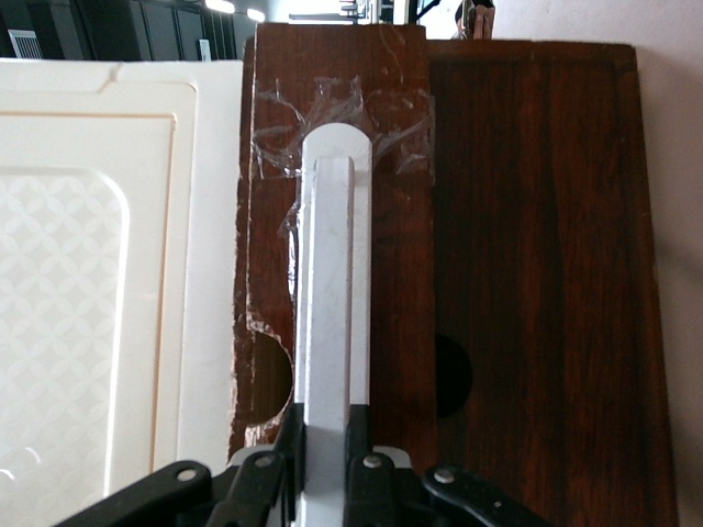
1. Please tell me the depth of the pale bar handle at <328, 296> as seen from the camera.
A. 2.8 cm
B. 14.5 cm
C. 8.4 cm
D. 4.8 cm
B
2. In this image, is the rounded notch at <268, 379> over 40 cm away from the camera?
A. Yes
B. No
B
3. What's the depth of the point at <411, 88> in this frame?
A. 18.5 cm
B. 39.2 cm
A
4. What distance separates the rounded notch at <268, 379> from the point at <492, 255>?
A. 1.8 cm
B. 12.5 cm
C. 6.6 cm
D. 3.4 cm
B
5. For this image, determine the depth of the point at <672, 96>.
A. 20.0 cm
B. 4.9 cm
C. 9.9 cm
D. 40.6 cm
A
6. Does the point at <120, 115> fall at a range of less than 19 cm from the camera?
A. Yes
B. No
B
